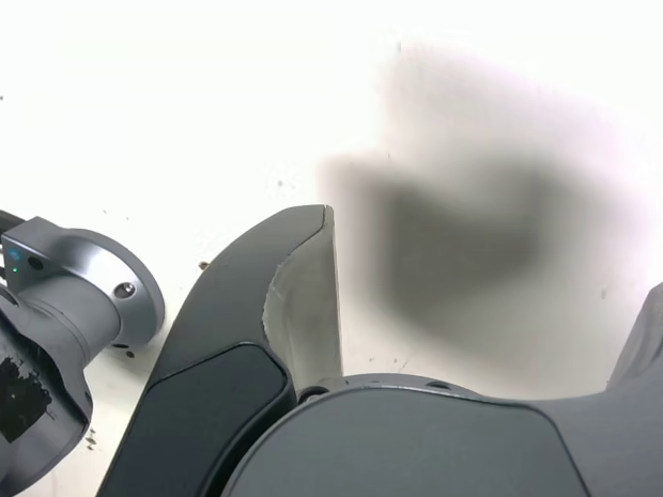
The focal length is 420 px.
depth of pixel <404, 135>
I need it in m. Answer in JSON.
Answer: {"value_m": 0.210}
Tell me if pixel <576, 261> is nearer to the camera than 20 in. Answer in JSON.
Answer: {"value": true}
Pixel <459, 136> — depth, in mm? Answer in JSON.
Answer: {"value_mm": 205}
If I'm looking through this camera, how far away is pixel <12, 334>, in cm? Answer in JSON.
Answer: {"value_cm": 22.6}
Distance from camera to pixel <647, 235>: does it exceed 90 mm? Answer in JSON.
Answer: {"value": true}
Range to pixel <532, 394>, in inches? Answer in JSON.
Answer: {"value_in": 10.8}
